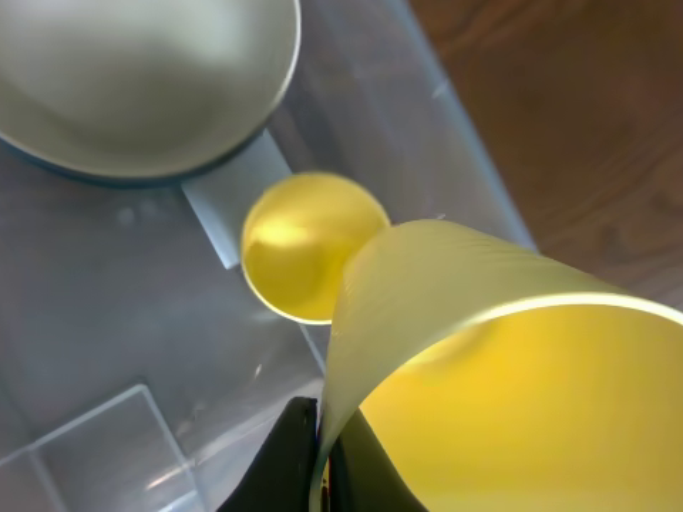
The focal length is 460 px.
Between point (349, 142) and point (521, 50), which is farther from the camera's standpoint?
point (521, 50)

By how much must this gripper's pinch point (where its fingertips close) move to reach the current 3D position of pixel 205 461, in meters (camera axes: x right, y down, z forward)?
(-0.077, 0.093, 0.183)

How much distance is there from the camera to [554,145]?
1.277ft

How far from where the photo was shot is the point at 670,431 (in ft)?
0.363

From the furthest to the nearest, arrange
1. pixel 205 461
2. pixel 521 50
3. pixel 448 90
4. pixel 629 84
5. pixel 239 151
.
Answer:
pixel 629 84, pixel 521 50, pixel 448 90, pixel 205 461, pixel 239 151

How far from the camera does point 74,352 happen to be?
26.1 centimetres

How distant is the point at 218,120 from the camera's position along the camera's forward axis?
0.850ft

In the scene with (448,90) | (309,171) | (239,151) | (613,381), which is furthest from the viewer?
(448,90)

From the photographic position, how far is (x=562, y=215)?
0.384 m

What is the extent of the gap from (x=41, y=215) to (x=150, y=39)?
4.86 inches

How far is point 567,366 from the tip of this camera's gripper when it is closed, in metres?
0.081

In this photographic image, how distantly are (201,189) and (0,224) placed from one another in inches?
4.61

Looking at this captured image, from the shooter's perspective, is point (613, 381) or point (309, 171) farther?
point (309, 171)

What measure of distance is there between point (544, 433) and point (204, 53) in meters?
0.265

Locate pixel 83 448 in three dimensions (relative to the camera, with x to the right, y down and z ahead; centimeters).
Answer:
(-15.0, 11.2, 25.7)

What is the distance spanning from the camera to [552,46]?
40.1cm

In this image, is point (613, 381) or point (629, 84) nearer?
point (613, 381)

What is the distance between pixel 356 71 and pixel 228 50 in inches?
4.01

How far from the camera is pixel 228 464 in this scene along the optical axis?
28.2 centimetres

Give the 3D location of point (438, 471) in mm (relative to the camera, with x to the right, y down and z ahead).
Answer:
(28, 63, 136)

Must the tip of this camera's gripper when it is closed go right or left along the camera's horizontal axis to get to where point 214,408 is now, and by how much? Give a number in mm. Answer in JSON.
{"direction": "left", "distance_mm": 73}

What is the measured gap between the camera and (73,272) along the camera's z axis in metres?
0.265

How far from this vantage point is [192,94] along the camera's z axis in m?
0.272

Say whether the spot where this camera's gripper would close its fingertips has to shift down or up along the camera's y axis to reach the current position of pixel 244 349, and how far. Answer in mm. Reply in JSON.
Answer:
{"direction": "down", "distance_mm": 26}

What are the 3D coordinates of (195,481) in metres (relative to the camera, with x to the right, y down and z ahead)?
(-0.089, 0.138, 0.275)

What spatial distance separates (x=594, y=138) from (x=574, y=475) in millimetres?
357

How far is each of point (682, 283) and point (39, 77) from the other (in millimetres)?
504
